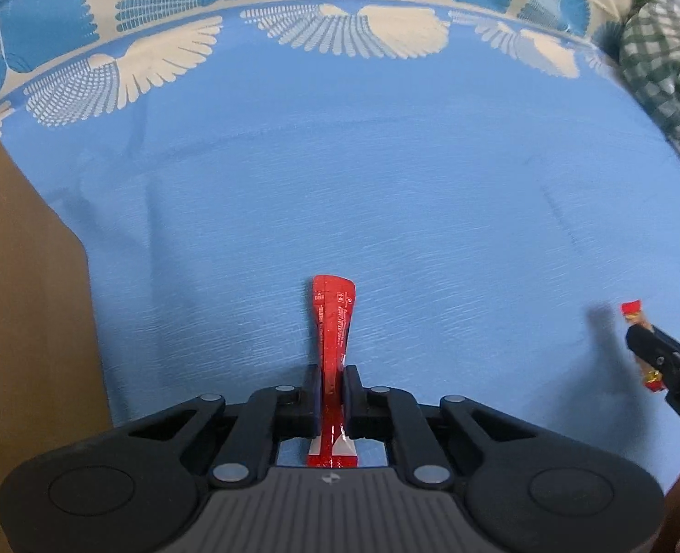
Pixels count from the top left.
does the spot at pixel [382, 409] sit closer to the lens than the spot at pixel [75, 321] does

yep

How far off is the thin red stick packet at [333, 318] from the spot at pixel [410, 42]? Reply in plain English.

Close to 35.0 cm.

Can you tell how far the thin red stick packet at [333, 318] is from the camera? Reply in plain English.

I'd say 17.1 cm.

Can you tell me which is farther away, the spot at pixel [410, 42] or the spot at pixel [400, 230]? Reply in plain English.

My answer is the spot at pixel [410, 42].

